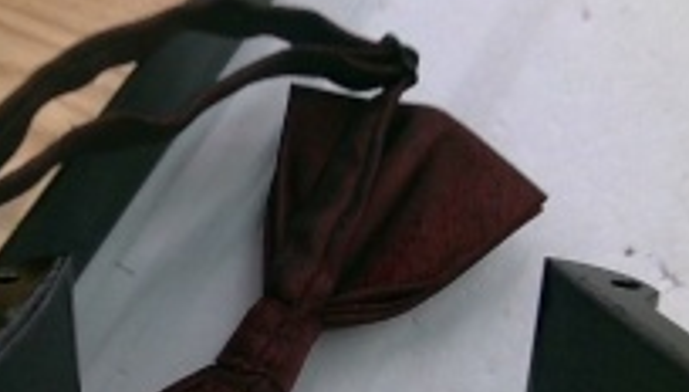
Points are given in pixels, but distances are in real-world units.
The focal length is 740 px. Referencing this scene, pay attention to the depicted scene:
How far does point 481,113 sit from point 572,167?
0.078ft

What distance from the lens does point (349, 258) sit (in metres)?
0.14

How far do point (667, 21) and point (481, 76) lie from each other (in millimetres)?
46

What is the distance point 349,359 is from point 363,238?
27 millimetres

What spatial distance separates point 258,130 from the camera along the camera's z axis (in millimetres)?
178

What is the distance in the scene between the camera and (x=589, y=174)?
0.569 feet

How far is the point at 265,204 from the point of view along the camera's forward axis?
0.17m

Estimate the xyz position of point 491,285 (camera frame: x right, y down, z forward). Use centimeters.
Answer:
(3.0, 1.9, 16.0)

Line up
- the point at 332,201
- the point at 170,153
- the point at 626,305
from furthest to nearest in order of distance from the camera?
the point at 170,153
the point at 332,201
the point at 626,305

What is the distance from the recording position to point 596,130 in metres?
0.18

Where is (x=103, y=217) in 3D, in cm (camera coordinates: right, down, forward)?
(-5.4, 0.5, 15.8)

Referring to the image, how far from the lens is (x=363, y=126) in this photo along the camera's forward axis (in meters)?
0.15

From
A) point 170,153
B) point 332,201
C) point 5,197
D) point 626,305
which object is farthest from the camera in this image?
point 170,153

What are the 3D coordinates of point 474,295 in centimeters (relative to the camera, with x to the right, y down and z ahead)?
(2.7, 2.1, 16.0)

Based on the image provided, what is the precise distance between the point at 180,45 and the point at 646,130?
0.347ft

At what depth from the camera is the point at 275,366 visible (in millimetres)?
133

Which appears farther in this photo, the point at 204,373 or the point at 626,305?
the point at 204,373

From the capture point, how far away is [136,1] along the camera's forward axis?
184 millimetres

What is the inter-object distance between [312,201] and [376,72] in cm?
2.9

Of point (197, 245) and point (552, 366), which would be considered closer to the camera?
point (552, 366)

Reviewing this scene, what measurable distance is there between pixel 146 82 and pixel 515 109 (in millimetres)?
85

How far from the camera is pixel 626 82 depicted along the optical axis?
185 millimetres

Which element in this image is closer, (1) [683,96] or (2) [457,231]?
(2) [457,231]
